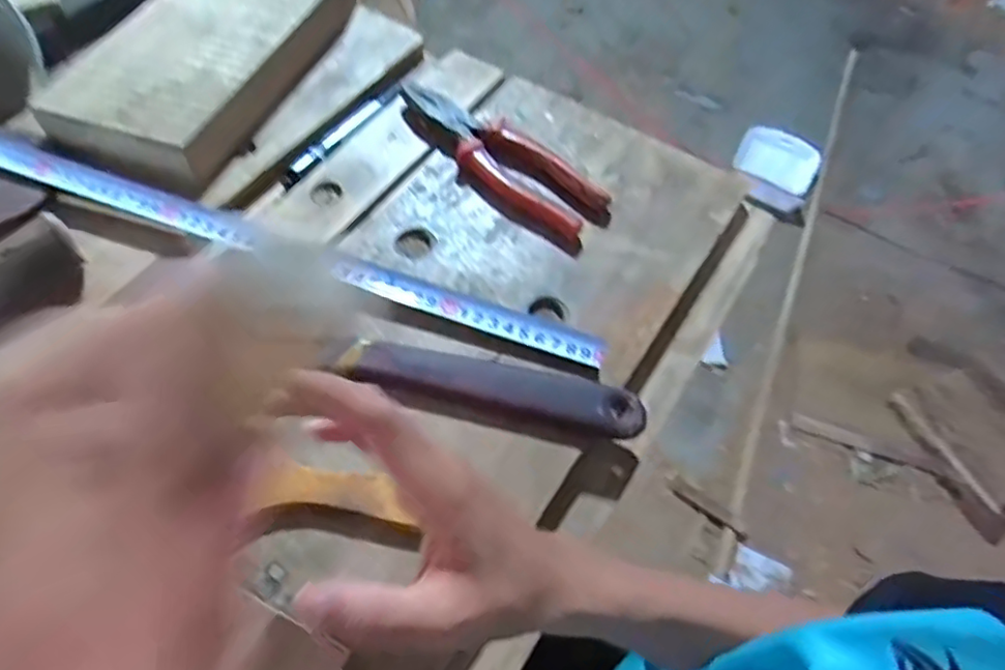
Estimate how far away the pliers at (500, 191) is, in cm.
45.8
